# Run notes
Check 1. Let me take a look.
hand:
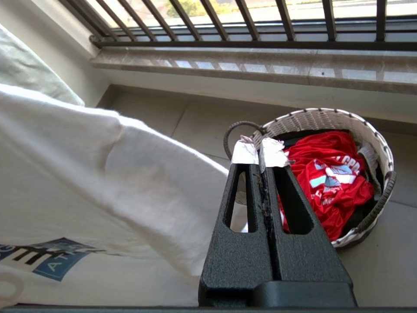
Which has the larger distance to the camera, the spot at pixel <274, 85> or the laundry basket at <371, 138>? The spot at pixel <274, 85>.
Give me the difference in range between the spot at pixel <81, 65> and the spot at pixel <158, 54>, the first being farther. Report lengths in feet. 0.9 ft.
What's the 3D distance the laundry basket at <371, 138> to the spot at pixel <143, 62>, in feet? 3.3 ft.
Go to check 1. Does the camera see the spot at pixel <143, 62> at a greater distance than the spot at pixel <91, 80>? No.
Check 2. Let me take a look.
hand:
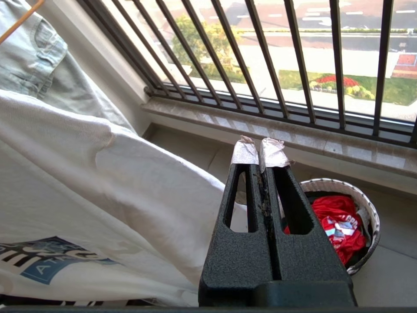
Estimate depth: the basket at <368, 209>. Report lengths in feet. 3.0 ft.
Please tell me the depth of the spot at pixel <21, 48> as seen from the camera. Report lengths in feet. 2.8 ft.
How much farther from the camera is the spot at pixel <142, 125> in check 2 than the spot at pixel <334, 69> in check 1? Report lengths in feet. 3.7 ft.
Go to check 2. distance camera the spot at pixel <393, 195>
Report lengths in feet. 3.8 ft.
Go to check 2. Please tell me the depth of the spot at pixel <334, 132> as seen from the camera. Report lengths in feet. 3.6 ft.
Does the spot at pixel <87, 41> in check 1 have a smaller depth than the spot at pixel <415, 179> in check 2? No.
